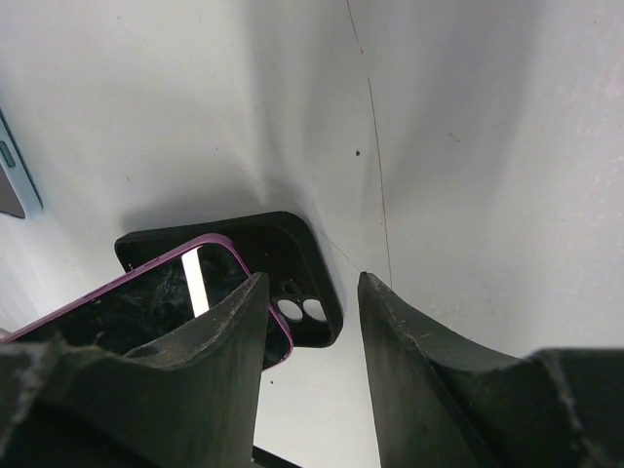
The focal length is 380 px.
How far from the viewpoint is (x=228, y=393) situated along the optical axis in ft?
0.264

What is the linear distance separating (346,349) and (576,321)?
0.109 metres

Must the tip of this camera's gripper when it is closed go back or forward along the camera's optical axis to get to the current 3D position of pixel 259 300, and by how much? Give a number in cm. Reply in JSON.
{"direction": "back", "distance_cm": 2.4}

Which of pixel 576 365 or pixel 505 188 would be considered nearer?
pixel 576 365

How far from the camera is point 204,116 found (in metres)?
0.177

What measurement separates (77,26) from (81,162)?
84 millimetres

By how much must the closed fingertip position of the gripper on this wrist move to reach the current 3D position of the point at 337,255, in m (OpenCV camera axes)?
(0.011, -0.008, 0.030)

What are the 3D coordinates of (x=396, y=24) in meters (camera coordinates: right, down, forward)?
(0.026, -0.068, 0.122)

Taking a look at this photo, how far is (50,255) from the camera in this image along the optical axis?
0.331 meters

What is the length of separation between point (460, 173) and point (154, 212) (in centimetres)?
17.7

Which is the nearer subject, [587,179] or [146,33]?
[587,179]

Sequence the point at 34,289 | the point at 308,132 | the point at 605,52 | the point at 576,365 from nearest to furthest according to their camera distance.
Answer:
the point at 576,365 → the point at 605,52 → the point at 308,132 → the point at 34,289

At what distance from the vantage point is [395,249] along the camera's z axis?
16.3 cm

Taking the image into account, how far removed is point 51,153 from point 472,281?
270 millimetres

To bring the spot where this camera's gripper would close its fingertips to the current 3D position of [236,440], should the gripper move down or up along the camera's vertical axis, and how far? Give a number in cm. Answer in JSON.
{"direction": "down", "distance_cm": 3.1}

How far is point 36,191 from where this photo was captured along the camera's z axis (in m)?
0.286

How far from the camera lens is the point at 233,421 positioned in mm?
85

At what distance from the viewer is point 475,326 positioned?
0.163 m

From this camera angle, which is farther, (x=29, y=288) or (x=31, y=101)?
(x=29, y=288)

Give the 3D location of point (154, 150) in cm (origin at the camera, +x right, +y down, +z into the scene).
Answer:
(-8.7, -4.6, 20.4)

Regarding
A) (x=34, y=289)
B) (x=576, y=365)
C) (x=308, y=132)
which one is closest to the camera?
(x=576, y=365)

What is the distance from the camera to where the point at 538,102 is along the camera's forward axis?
11.4 cm

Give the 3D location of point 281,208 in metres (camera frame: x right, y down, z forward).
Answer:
(-0.017, -0.014, 0.182)

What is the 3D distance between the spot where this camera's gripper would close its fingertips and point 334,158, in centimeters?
5.0

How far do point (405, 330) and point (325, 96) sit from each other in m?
0.096

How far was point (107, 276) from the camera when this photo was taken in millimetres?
300

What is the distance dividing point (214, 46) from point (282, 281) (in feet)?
0.371
